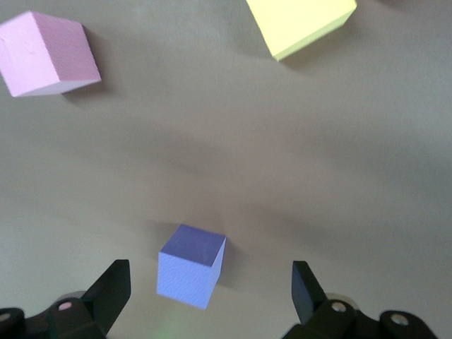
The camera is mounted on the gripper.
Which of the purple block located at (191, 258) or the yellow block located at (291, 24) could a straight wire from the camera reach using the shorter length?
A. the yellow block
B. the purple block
A
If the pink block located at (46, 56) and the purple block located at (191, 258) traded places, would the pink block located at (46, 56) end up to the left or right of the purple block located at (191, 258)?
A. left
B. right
B
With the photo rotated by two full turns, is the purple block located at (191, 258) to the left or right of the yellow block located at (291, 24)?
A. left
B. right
A
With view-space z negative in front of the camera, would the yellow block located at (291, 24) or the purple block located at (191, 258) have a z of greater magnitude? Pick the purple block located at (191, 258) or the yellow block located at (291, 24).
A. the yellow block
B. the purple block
B
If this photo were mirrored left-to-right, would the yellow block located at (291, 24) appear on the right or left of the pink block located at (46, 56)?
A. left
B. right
A
